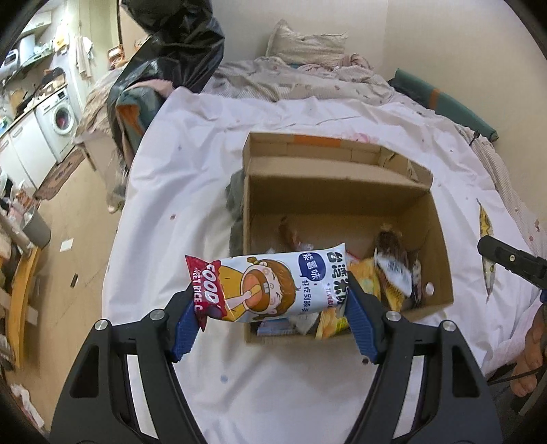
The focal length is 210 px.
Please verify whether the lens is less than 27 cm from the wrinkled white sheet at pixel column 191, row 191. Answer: No
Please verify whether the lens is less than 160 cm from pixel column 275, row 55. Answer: Yes
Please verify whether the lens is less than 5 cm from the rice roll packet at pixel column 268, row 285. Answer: No
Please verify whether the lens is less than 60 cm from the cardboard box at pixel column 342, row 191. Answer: Yes
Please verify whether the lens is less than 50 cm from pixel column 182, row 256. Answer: Yes
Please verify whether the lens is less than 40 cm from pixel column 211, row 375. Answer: Yes
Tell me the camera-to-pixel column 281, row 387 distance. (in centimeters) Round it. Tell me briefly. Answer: Close to 20 cm.
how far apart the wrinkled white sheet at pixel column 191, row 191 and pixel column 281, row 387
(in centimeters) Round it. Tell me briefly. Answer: ~38 cm
